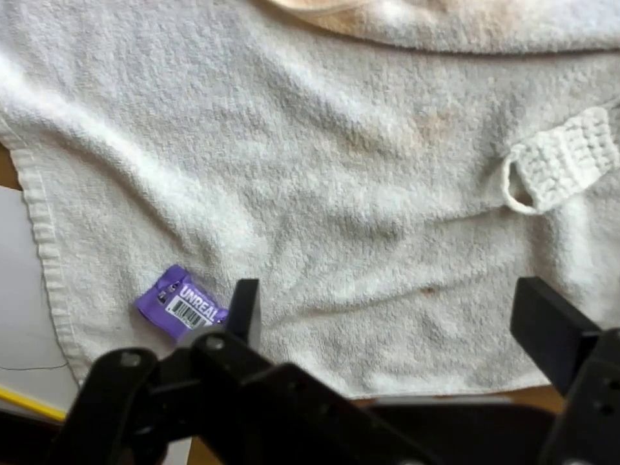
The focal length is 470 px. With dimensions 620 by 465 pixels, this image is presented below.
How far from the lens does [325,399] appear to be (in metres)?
0.088

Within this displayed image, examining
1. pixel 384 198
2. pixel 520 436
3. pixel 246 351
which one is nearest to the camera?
pixel 520 436

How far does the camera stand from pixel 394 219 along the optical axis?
329 millimetres

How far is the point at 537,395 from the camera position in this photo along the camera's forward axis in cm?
37.8

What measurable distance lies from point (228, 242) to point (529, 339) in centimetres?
22.7

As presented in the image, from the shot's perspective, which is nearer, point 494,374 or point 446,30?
point 446,30

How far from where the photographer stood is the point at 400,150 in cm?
31.9

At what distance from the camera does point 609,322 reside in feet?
1.139

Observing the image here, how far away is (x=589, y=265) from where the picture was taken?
1.099 feet

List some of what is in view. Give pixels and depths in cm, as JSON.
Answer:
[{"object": "white towel", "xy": [337, 212], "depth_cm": 33.0}, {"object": "purple packet", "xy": [175, 303], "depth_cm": 34.4}]

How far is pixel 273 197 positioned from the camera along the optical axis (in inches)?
13.02

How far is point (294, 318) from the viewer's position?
1.183 feet

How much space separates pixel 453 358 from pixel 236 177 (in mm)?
215

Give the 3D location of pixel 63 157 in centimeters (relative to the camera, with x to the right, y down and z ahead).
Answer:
(-17.4, -5.3, 33.1)

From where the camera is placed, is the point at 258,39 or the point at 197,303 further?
the point at 197,303

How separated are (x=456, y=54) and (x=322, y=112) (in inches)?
3.54

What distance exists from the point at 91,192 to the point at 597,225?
355 millimetres

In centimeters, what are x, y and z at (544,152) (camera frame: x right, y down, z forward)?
(15.0, -5.1, 30.7)
